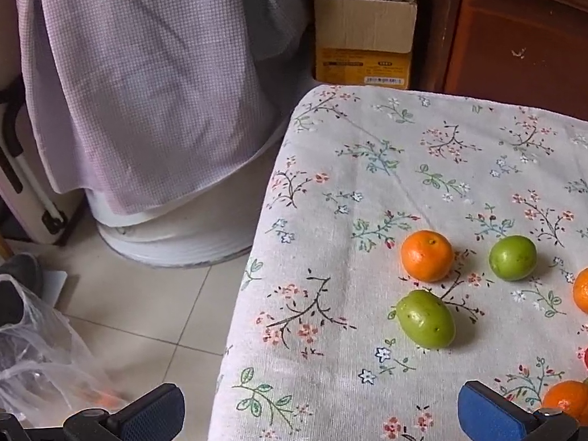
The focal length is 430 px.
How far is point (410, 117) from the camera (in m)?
0.370
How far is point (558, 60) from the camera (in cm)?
33.0
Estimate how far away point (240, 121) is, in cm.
49.7
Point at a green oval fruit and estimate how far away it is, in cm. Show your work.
Location: (424, 316)
Edges: (406, 295), (446, 346)
Size in pixels = √((446 − 406)² + (346 − 295)²) = 65 px
True size ≈ 3.6 cm
Depth = focal length × true size / size in pixels = 430 × 3.6 / 65 = 23.8 cm
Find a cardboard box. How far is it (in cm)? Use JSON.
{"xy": [364, 38], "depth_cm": 46.5}
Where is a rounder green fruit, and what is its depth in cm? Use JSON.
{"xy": [513, 257], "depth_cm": 25.0}
